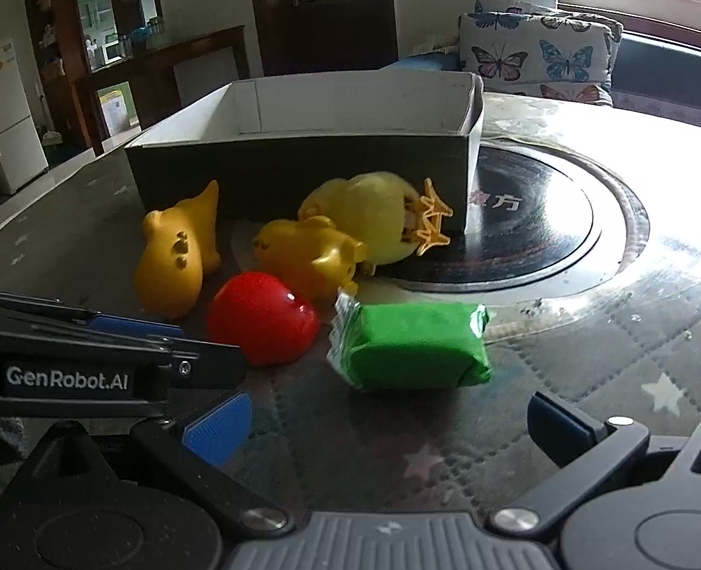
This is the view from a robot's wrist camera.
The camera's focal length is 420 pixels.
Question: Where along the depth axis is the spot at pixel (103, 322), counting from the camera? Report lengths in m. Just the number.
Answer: 0.162

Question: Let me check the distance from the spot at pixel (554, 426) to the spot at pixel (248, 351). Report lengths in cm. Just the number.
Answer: 14.2

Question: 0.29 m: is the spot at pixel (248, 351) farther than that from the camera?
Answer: no

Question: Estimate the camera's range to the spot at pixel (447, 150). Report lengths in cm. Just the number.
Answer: 24.6

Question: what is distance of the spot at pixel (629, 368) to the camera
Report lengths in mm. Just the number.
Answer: 168

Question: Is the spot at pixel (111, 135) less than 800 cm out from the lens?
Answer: yes

